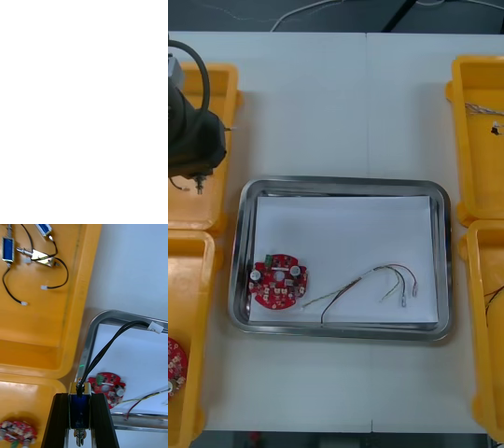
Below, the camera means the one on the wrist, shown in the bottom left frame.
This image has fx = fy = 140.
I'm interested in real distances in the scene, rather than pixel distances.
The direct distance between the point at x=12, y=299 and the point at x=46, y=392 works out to 20 cm.
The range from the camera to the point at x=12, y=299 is 22 cm.
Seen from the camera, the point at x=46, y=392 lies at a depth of 29 cm.
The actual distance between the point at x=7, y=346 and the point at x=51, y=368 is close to 9 cm.
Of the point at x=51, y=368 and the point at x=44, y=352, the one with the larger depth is the point at x=44, y=352.
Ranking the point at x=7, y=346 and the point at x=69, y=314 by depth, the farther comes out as the point at x=7, y=346.
